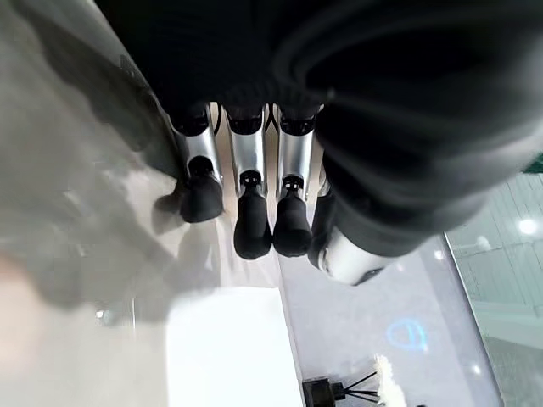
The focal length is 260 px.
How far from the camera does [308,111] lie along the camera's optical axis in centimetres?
10.2

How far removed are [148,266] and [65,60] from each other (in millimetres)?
61

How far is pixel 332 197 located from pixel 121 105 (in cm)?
7.8

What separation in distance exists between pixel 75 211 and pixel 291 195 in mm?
90

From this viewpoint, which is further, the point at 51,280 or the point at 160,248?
the point at 160,248

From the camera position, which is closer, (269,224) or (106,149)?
(106,149)

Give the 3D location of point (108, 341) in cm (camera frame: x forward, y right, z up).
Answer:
(6.9, -4.5, -3.2)

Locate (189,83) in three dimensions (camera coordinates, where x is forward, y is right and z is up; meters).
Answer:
(0.070, -0.024, 0.036)

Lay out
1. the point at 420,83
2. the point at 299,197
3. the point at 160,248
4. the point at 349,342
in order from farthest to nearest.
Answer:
the point at 349,342 > the point at 299,197 > the point at 160,248 > the point at 420,83

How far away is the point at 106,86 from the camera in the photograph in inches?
3.06

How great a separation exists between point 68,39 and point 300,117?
0.077 metres

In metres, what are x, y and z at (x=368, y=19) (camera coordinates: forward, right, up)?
(0.040, 0.014, 0.031)

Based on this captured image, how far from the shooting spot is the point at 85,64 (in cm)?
7.0

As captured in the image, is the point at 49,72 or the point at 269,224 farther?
the point at 269,224

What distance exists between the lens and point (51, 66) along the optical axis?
61 mm

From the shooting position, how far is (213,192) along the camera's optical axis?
117 mm

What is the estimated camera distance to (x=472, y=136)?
0.153 ft

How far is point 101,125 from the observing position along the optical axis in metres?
0.075

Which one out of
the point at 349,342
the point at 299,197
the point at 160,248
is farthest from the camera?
the point at 349,342

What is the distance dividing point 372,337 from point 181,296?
44.7 cm

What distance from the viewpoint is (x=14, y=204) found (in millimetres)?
50

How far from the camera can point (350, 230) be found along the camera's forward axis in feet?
0.294

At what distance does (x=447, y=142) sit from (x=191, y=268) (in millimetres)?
106
